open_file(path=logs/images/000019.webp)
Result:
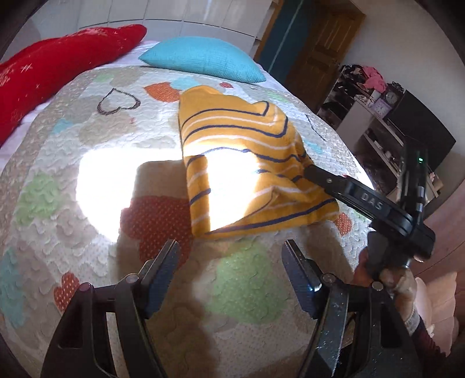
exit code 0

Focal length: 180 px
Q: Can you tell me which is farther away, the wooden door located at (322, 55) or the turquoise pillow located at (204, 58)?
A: wooden door
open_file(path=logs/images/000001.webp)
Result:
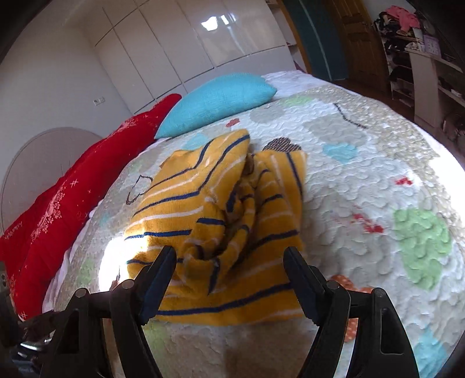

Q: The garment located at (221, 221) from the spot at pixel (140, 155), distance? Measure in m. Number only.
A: 0.663
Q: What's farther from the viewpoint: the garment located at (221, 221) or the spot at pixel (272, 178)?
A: spot at pixel (272, 178)
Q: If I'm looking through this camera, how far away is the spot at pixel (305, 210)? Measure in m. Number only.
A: 0.185
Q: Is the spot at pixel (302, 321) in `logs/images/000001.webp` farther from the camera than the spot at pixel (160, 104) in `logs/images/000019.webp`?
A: No
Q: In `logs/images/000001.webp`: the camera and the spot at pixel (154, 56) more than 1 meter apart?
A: Yes
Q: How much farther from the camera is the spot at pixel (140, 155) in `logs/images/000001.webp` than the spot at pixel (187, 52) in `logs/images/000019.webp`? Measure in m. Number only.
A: 0.250
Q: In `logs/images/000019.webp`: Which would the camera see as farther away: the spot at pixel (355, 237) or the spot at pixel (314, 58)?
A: spot at pixel (314, 58)
